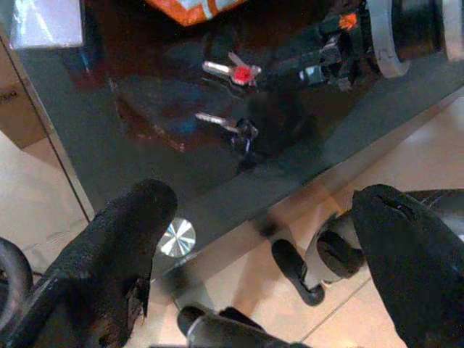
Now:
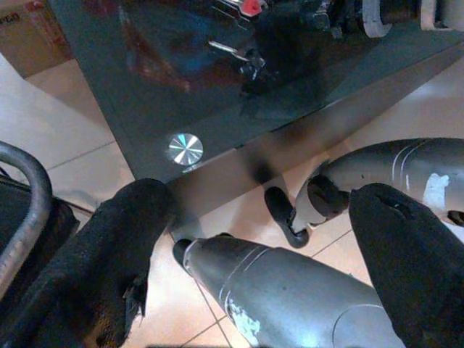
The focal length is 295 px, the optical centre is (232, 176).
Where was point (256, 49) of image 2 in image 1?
[248, 118]
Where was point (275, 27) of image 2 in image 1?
[266, 91]
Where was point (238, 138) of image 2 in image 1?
[236, 218]
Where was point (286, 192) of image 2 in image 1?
[293, 244]
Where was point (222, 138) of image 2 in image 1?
[218, 220]
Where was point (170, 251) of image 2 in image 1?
[174, 320]
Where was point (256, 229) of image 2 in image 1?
[266, 285]
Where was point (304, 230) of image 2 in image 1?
[319, 286]
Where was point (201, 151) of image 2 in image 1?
[193, 240]
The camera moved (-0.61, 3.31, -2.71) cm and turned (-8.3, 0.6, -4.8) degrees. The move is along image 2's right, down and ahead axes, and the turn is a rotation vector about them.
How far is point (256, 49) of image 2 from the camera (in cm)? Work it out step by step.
Match in image 1: (248, 118)
Lens distortion: small
Corrected for the turn = (248, 118) rotated by (8.3, -0.6, 4.8) degrees = (252, 74)
Parallax in y = 74 - 49 = 25 px
Pixels from centre = 74 - 176 = -102 px
Depth = (focal length × move down - pixels from centre × move ahead) / parallax = (295 × 3.31 - (-102) × (-2.71)) / 25 = (976.45 - 276.42) / 25 = 700.03 / 25 = 28.0 cm
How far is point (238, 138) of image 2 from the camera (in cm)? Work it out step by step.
Match in image 1: (236, 218)
Lens distortion: small
Corrected for the turn = (236, 218) rotated by (8.3, -0.6, 4.8) degrees = (231, 175)
Parallax in y = 175 - 138 = 37 px
Pixels from centre = 175 - 176 = -1 px
Depth = (focal length × move down - pixels from centre × move ahead) / parallax = (295 × 3.31 - (-1) × (-2.71)) / 37 = (976.45 - 2.71) / 37 = 973.74 / 37 = 26.3 cm
